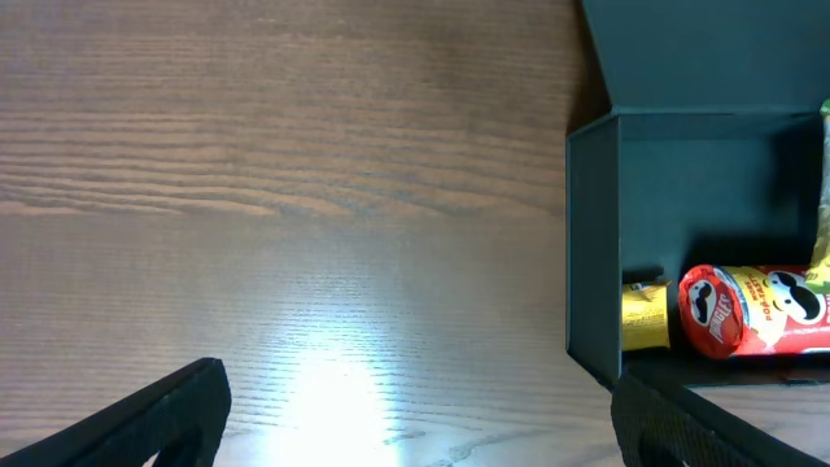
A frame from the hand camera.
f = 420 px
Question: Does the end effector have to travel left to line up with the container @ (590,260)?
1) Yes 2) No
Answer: 2

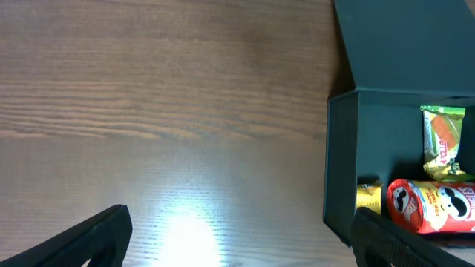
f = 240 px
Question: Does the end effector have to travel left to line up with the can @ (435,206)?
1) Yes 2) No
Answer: 2

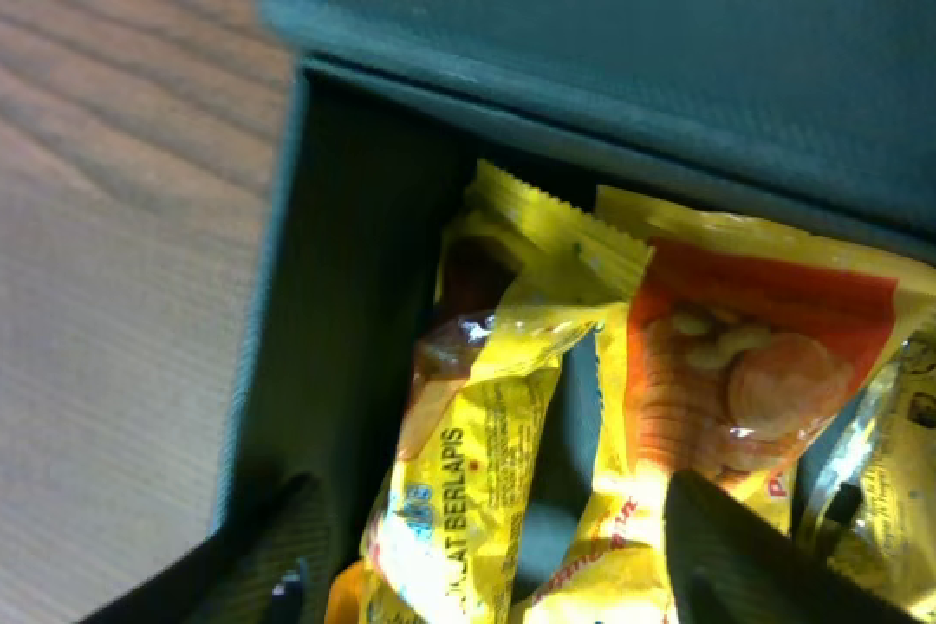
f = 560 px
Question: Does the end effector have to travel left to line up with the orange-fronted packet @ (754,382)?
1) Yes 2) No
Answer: 2

